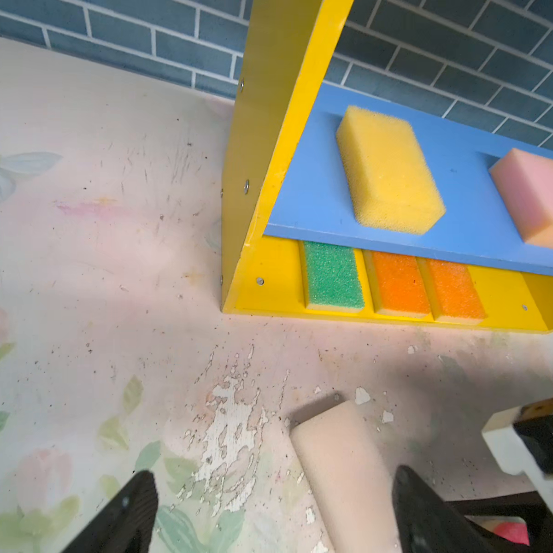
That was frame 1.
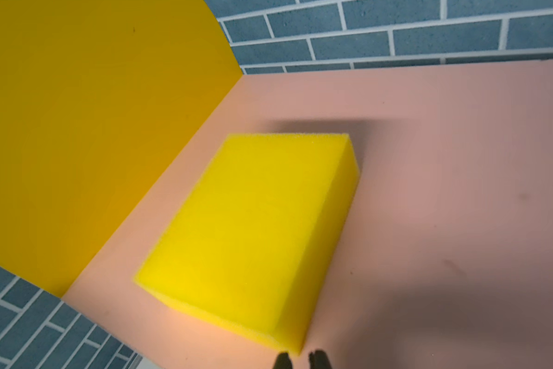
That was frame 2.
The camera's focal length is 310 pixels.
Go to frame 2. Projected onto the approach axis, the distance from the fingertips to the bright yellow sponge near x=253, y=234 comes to 4 cm.
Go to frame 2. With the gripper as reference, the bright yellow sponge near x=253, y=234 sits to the left.
